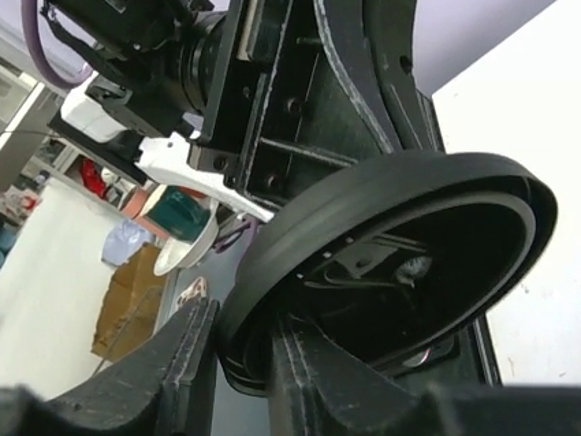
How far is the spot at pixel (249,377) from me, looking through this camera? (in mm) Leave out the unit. 131
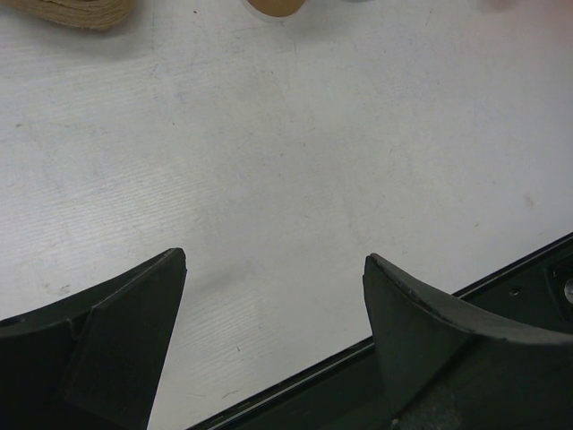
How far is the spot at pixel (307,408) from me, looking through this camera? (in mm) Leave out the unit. 314
